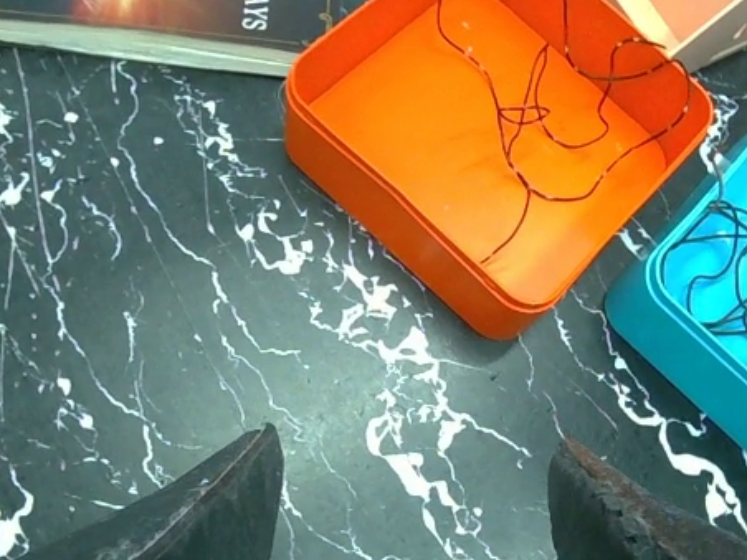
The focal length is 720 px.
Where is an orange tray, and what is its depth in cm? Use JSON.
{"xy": [460, 139], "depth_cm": 43.5}
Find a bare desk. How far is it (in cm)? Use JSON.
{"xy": [63, 289], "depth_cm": 37.2}
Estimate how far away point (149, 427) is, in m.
0.363
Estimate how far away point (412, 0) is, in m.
0.421
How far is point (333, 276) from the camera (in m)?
0.401
